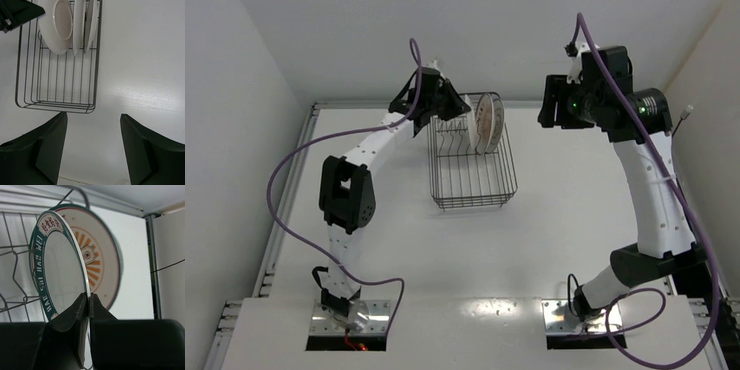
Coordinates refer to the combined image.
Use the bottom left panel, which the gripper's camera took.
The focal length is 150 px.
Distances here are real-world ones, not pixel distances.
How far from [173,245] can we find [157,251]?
90mm

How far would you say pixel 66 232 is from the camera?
0.16 metres

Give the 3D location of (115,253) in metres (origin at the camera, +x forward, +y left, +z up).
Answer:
(0.204, -0.031, 0.033)

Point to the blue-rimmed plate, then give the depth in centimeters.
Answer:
[61,273], 20.1 centimeters

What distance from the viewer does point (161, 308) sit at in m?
0.86

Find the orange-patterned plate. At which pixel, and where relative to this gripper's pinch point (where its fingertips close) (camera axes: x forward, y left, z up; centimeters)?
[96,258], offset (8.2, -0.9, 4.8)

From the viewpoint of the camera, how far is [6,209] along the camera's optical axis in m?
0.28

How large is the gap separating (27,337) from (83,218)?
215mm

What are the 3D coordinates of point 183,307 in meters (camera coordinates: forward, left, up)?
(0.785, -0.482, -0.161)

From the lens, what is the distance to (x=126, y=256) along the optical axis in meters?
0.55

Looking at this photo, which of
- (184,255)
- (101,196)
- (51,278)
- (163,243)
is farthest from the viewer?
(163,243)

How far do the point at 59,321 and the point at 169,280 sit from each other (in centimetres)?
86.0

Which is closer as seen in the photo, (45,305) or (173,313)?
(45,305)

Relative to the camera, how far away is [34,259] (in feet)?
0.82

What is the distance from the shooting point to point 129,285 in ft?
1.81

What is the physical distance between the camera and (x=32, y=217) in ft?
1.04

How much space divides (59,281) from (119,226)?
38.8 cm

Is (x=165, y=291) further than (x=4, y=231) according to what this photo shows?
Yes

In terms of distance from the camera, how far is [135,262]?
0.59m
